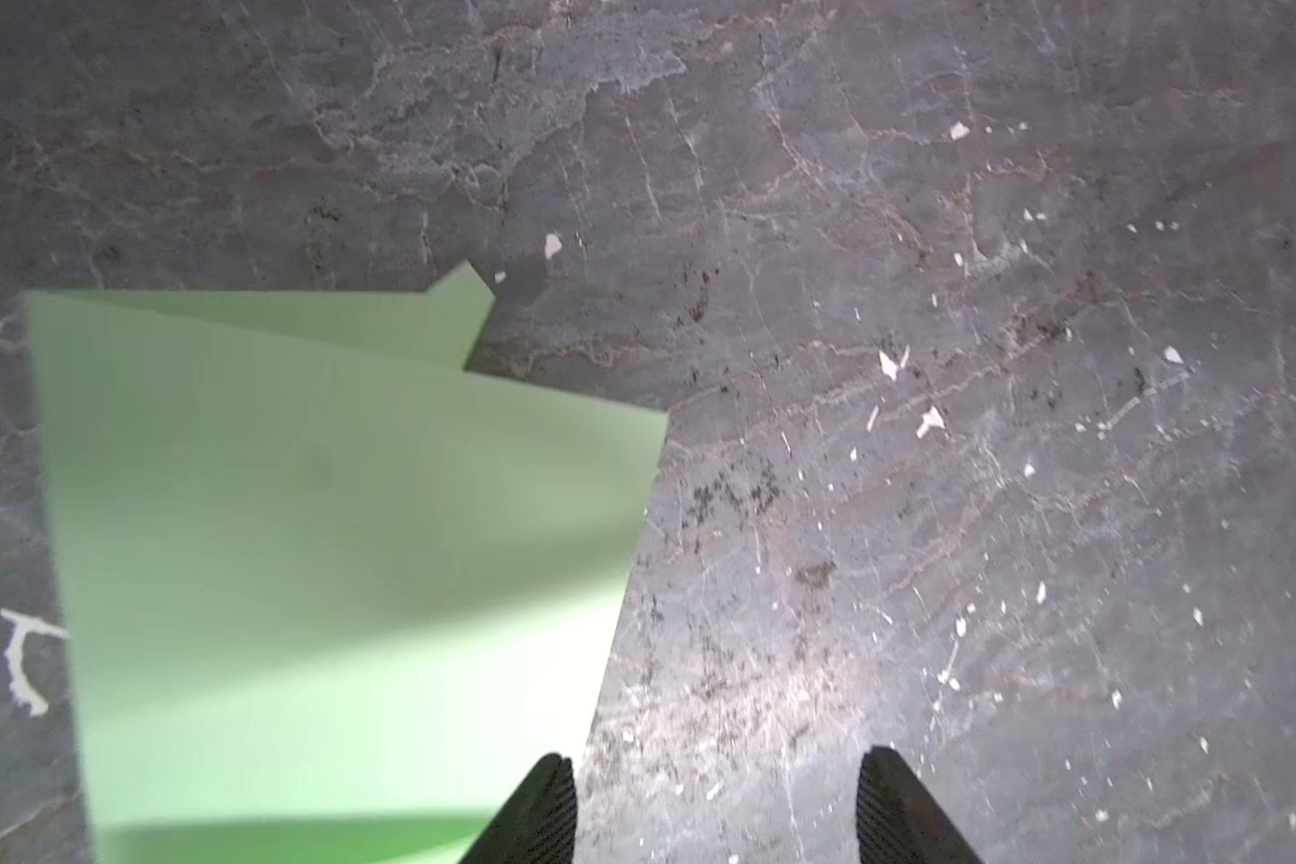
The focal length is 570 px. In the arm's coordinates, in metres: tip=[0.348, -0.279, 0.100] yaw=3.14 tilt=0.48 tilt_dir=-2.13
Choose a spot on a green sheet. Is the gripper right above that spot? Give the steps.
Green sheet: at (322, 790)
Going straight down, the gripper lands at: (636, 620)
Offset right in the image ~ -0.087 m
Offset up in the image ~ -0.036 m
Image right, in the arm's axes = (cos(yaw), sin(yaw)) = (cos(3.14), sin(3.14)) = (-1.000, 0.002)
Image up, in the arm's axes = (-sin(yaw), cos(yaw)) = (-0.002, -1.000)
Move = offset right * image right + offset up * image up = -0.087 * (-1.000, 0.002) + (-0.036) * (-0.002, -1.000) = (0.087, 0.036) m
Goal = tip + move = (0.348, -0.279) + (0.087, 0.036) = (0.435, -0.243) m
Distance to move = sqrt(0.087**2 + 0.036**2) = 0.094 m
Lined up (within 0.02 m)? 0.094 >= 0.02, so no
